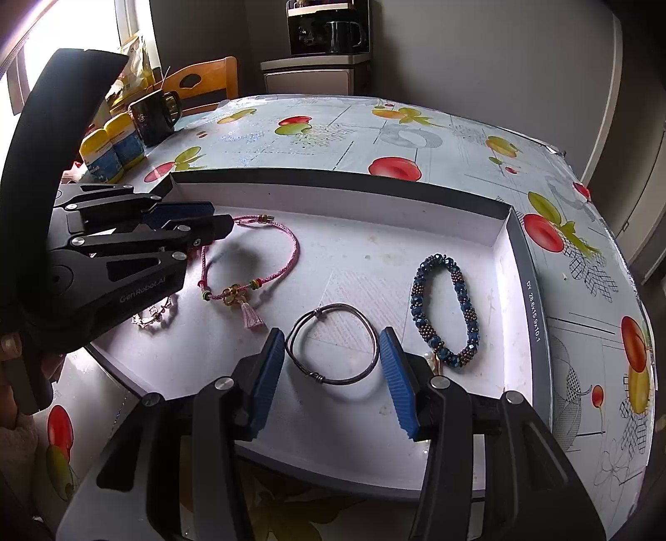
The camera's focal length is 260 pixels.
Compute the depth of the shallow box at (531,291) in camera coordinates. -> Roughly 10 centimeters from the viewpoint.
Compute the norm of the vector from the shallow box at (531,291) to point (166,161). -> approx 47 centimeters
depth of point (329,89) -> Close to 81 centimeters.
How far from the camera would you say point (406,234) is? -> It's 18 centimeters away.
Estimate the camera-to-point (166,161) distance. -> The depth is 32 centimeters.
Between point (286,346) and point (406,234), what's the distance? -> Roughly 11 centimeters.
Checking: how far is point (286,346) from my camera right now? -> That's 13 centimeters.
